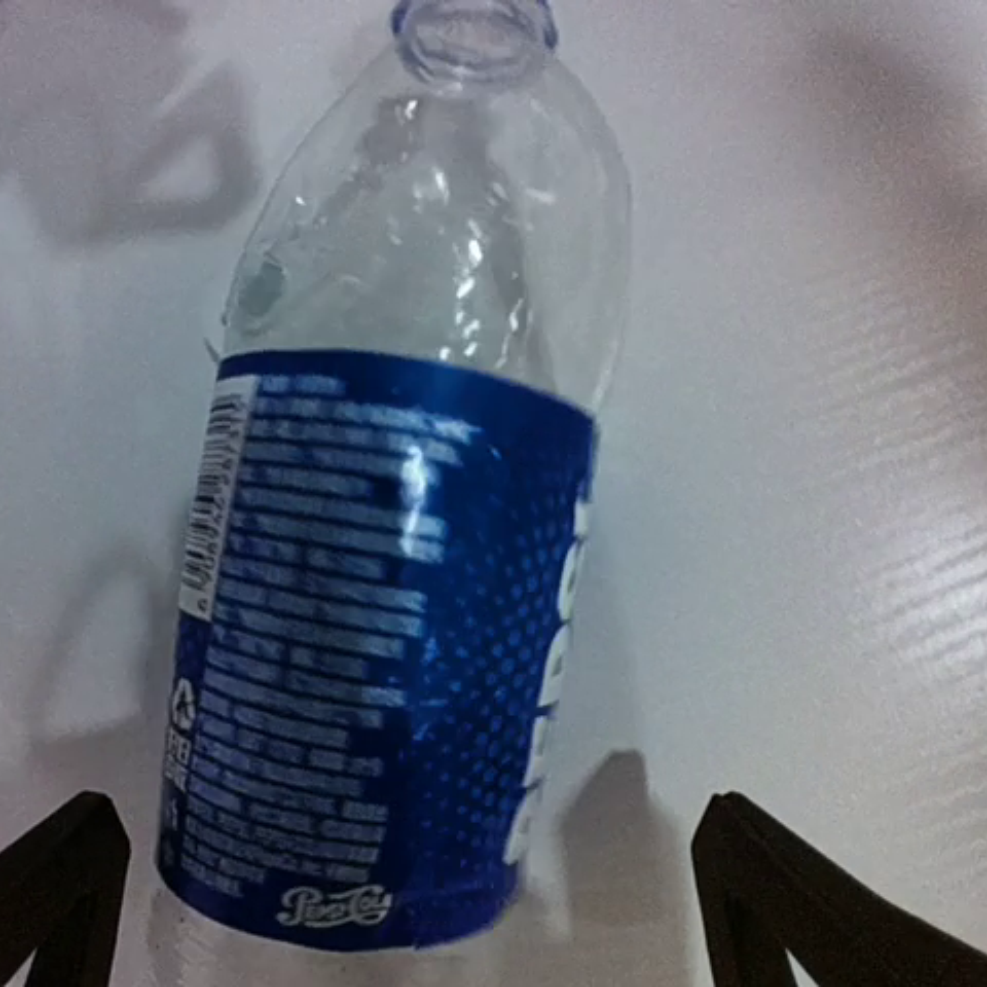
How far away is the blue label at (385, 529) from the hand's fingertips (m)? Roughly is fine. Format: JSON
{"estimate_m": 0.05}
